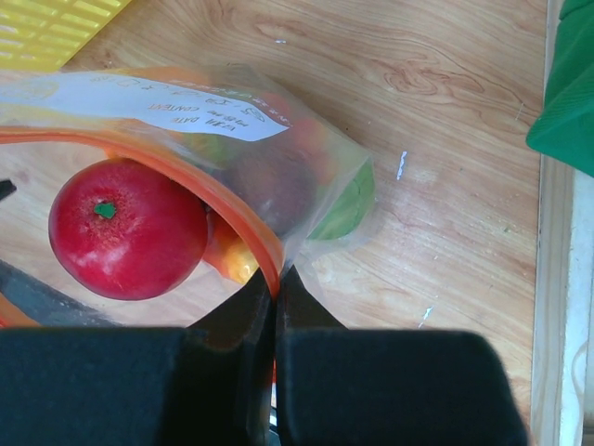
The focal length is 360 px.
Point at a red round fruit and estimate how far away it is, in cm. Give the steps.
Pixel: (128, 229)
Opposite edges: (58, 192), (192, 271)
Size in the image = √((192 - 58)² + (271 - 192)²) = 156 px
Physical size ≈ 7.7 cm
Distance = focal length × physical size / size in the image = 360 × 7.7 / 156 = 17.8 cm
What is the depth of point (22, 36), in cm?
29.3
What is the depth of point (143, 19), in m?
0.346
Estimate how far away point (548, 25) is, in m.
0.277
